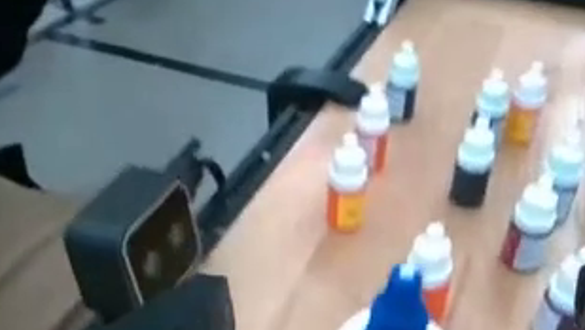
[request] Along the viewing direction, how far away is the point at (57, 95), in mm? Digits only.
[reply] 2064
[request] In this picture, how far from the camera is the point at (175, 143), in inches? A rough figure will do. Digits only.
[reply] 72
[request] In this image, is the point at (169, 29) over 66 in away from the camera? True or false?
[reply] True.
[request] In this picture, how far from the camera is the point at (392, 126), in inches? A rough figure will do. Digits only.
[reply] 15
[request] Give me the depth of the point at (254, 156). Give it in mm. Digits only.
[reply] 352
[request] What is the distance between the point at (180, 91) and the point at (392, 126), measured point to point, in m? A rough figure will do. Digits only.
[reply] 1.76
